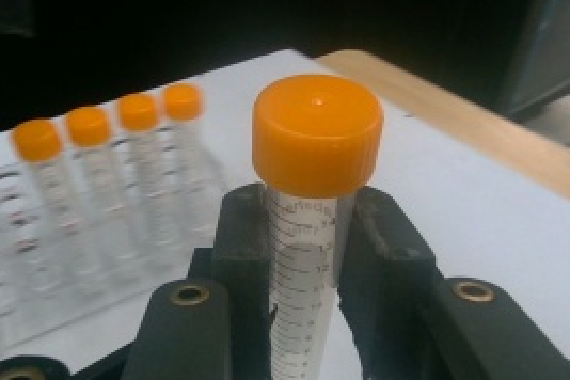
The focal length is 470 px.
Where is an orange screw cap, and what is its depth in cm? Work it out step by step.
Pixel: (86, 118)
Endpoints: (88, 107), (88, 146)
Apparent span = 146 - 107 = 39 px
Actual span ≈ 1.8 cm
Distance = focal length × actual span / apparent span = 470 × 1.8 / 39 = 21.7 cm
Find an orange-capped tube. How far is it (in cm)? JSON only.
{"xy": [317, 112], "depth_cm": 6.8}
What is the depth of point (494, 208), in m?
0.350
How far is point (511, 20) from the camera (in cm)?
128.2
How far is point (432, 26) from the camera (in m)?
1.300
